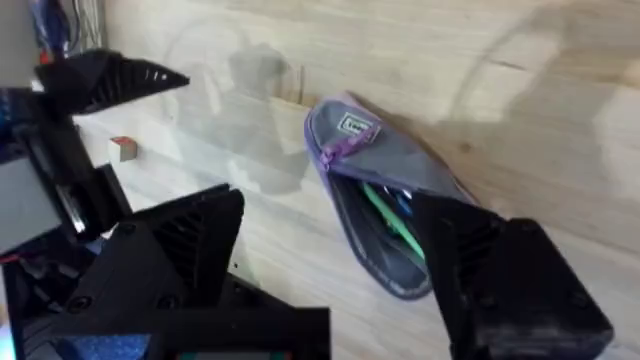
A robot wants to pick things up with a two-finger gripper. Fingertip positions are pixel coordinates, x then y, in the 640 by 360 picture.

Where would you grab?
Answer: [[126, 126], [129, 168]]

